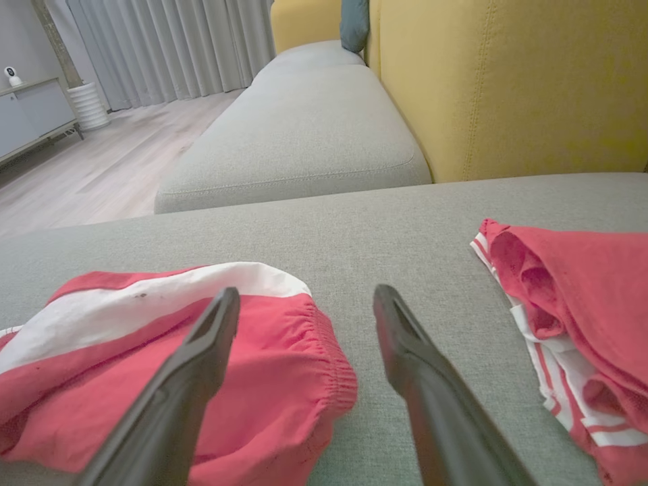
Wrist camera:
**Question:** What's the z-distance of the yellow backrest at pixel column 510, row 81 from the camera (centimeters)? Tell me briefly.
**Answer:** The camera is 48.0 cm from the yellow backrest at pixel column 510, row 81.

**Question:** Let me know the depth of the red garment at pixel column 625, row 304. In centimeters, please. Tell me briefly.
**Answer:** The camera is 19.6 cm from the red garment at pixel column 625, row 304.

**Question:** Point column 28, row 311 farther than point column 77, row 331 by (centimeters)? Tell me briefly.
**Answer:** It's 13.3 cm farther away.

**Question:** depth of point column 569, row 67
In centimeters, please. Tell me briefly.
**Answer:** 46.2 cm.

**Question:** Is point column 249, row 202 or point column 102, row 91 the nearer one? Tell me briefly.
**Answer:** Point column 249, row 202, I think.

**Question:** distance from camera to point column 100, row 23 (centimeters)? Tell me briefly.
**Answer:** It's roughly 325.2 cm from the lens.

**Question:** Where along the depth axis is point column 501, row 380, counting from the camera (centimeters)? Tell me briefly.
**Answer:** It's 20.5 cm away.

